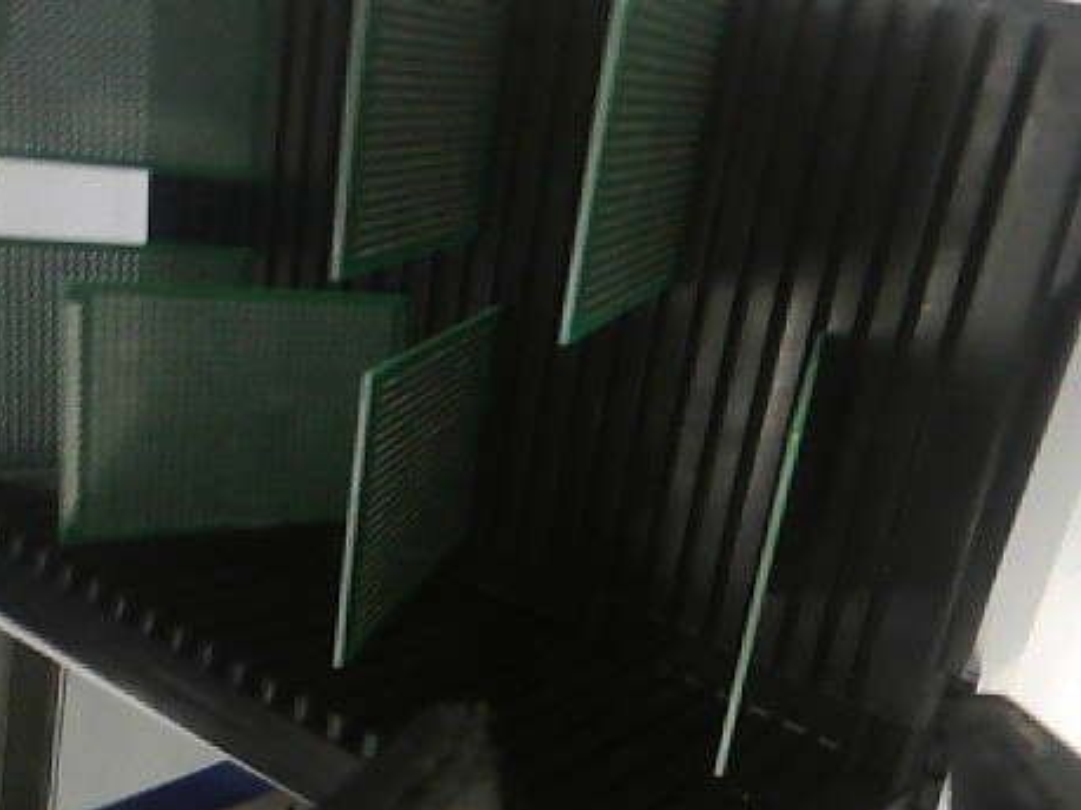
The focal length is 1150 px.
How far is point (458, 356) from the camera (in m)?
0.254
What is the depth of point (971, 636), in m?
0.243
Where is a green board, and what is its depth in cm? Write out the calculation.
Location: (210, 399)
Edge pixels: (233, 290), (233, 528)
Size in pixels = 528 - 290 = 238 px
Physical size ≈ 5.9 cm
Depth = focal length · physical size / size in pixels = 1150 · 5.9 / 238 = 28.5 cm
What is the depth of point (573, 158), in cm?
25.8
